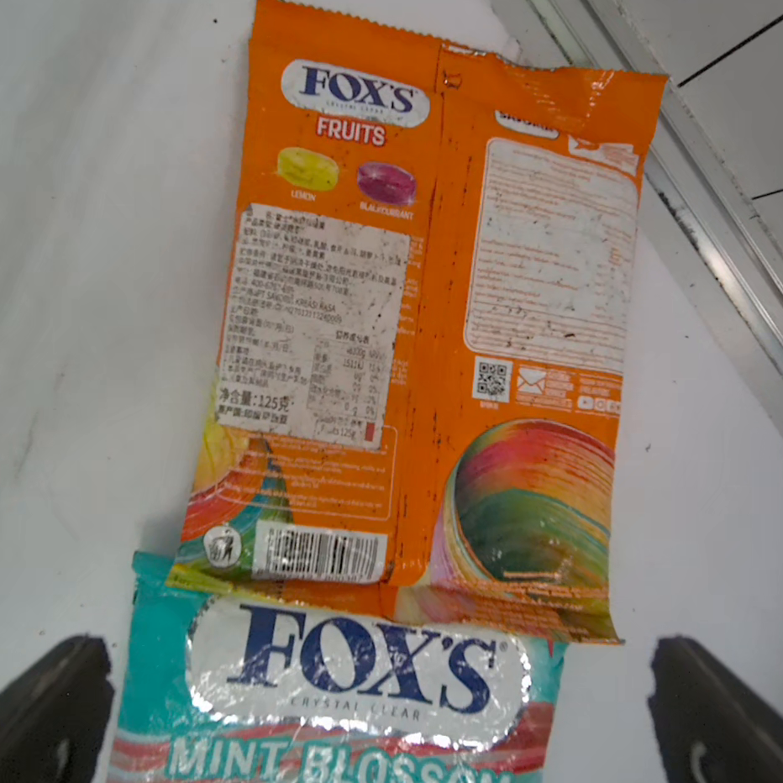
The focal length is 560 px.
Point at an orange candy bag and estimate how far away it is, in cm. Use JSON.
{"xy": [405, 474], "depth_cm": 16.5}
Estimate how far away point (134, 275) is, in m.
0.172
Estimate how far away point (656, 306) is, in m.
0.205
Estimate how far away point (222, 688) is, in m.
0.156
